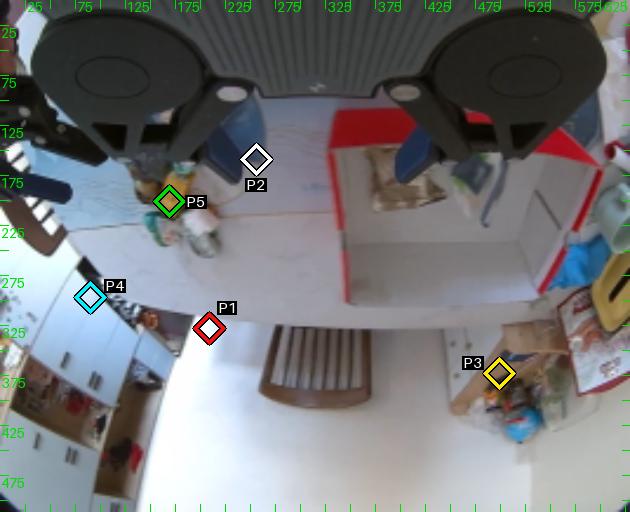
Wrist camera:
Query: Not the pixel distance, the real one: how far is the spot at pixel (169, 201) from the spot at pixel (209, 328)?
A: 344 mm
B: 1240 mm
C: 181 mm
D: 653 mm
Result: B
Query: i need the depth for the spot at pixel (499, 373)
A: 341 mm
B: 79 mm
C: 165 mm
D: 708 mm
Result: D
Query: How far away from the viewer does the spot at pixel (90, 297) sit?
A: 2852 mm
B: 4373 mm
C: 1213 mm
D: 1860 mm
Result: D
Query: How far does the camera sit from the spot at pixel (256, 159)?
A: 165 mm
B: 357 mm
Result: B
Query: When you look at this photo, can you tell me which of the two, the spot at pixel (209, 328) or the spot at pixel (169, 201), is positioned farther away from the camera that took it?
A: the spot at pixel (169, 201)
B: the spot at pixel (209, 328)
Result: B
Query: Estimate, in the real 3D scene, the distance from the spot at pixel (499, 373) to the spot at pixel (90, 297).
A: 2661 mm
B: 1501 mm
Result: A
